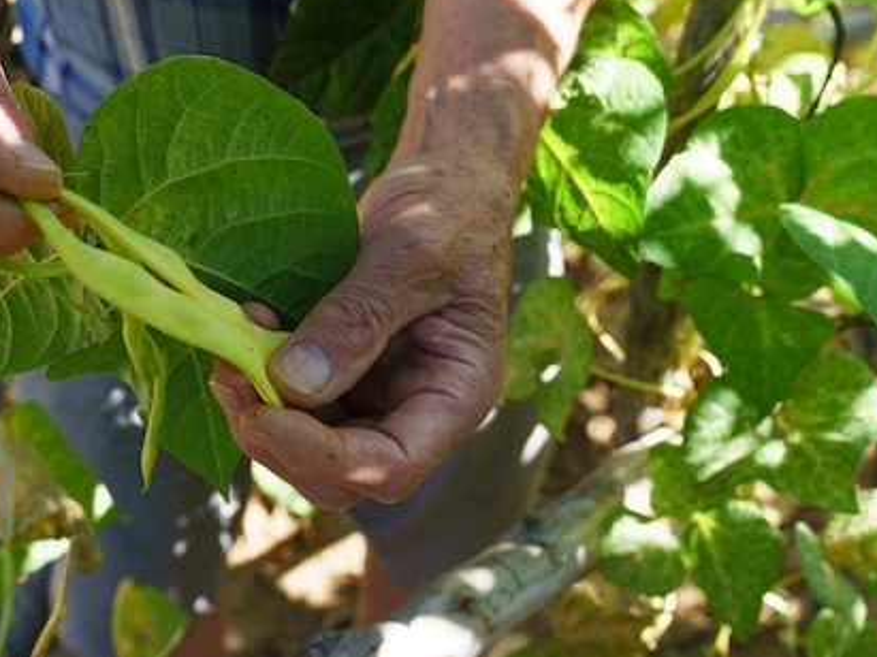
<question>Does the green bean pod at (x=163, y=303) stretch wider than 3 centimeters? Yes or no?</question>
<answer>No</answer>
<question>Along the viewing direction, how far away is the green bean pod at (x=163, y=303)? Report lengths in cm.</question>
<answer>75.9 centimeters</answer>
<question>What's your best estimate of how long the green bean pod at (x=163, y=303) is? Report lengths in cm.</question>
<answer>11.5 centimeters</answer>
